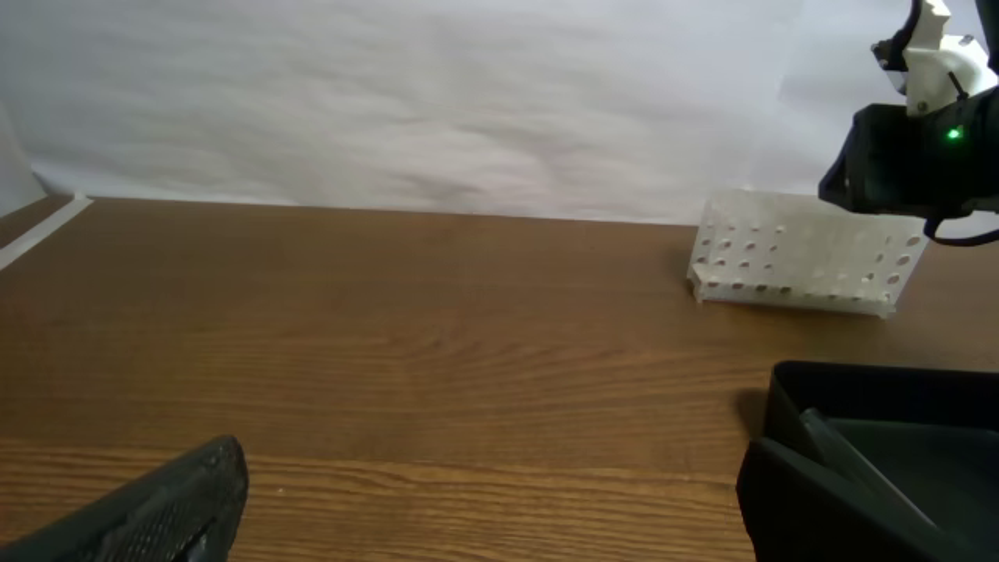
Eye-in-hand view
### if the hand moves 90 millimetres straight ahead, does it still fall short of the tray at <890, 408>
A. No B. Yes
B

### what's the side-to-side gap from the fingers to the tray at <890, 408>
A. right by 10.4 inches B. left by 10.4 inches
A

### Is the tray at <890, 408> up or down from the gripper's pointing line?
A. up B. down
B

